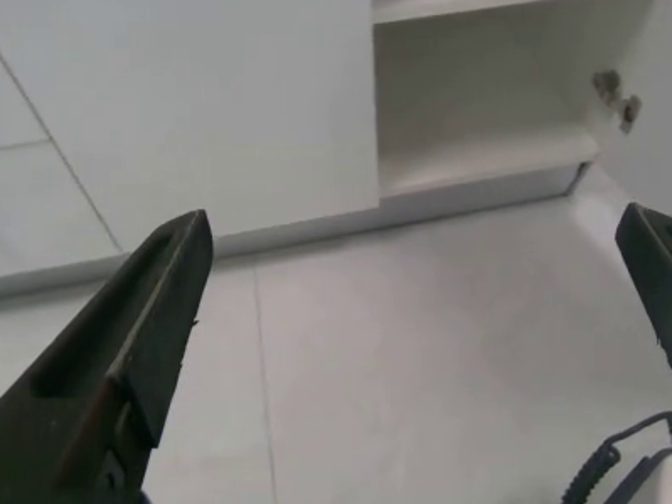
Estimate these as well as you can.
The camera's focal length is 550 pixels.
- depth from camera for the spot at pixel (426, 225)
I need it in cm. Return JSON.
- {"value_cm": 91.6}
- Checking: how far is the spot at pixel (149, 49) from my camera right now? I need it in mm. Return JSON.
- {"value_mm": 576}
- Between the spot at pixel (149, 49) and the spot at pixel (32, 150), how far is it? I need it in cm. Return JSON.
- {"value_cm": 19.5}
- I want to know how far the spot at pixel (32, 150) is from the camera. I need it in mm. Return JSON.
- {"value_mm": 651}
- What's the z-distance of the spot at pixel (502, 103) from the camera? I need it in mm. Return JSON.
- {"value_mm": 906}
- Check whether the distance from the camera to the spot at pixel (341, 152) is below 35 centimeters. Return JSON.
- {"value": false}
